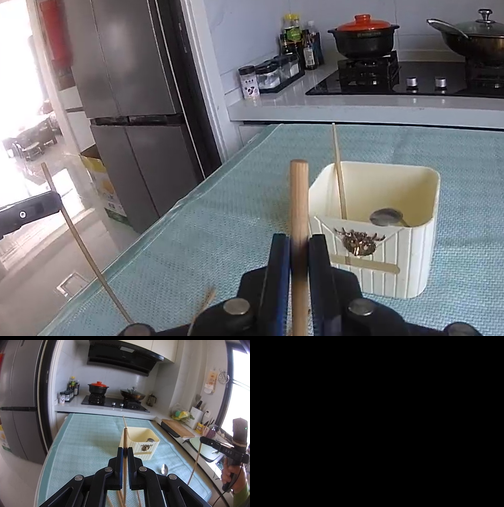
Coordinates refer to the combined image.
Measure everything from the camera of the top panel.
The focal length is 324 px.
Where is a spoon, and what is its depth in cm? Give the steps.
Location: (387, 217)
Edge pixels: (369, 216), (403, 217)
Size in pixels = √((403 − 369)² + (217 − 216)²) = 34 px
Actual size ≈ 3.7 cm
Depth = focal length × actual size ÷ size in pixels = 324 × 3.7 ÷ 34 = 35.3 cm
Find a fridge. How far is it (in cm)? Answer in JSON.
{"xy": [118, 46], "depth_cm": 110.4}
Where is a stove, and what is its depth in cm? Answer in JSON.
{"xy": [428, 82], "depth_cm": 92.7}
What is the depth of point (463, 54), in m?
0.877
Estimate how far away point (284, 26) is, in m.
1.340
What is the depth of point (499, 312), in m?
0.310
